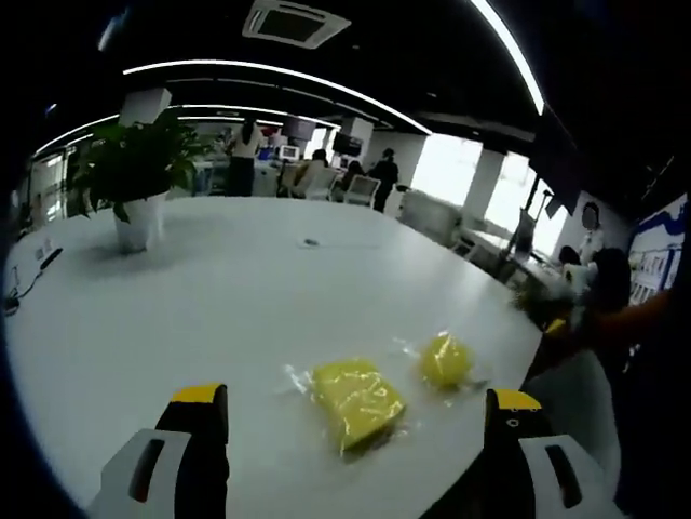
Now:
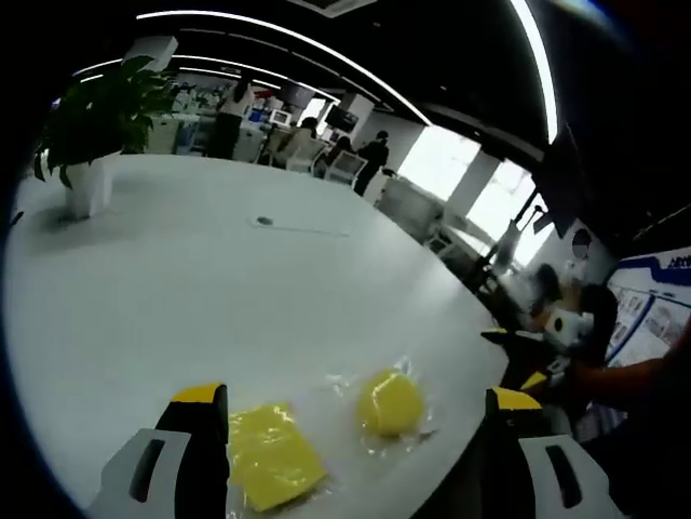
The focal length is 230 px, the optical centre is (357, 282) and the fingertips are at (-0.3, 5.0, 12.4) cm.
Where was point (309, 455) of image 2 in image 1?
[392, 389]
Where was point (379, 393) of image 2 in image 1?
[440, 351]
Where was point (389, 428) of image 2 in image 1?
[449, 379]
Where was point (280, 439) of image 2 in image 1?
[368, 378]
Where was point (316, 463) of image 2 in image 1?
[399, 395]
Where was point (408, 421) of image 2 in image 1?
[465, 372]
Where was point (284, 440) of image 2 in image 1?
[371, 379]
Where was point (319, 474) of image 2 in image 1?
[403, 403]
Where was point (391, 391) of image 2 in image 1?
[449, 350]
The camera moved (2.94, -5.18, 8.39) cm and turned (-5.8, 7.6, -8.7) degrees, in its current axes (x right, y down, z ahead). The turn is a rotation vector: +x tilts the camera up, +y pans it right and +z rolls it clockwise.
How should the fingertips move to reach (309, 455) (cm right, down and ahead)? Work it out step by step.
In image 1: (392, 389)
Lens distortion: too large to triangulate
Depth by eye ≈ 14.5 cm
Right of the camera ≈ -3.9 cm
Down from the camera ≈ 14.2 cm
From the fingertips = (right, down, depth) − fingertips = (-3.9, 14.2, 14.5) − (-0.3, 5.0, 12.4) = (-3.6, 9.2, 2.1) cm
Would the fingertips close on that exact spot? no
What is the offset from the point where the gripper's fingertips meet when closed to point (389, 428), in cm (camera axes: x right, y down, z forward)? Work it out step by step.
In image 1: (449, 379)
Lens distortion: too large to triangulate
Depth by eye ≈ 20.8 cm
Right of the camera ≈ 3.4 cm
Down from the camera ≈ 15.7 cm
From the fingertips = (right, down, depth) − fingertips = (3.4, 15.7, 20.8) − (-0.3, 5.0, 12.4) = (3.7, 10.7, 8.4) cm
Would the fingertips close on that exact spot? no
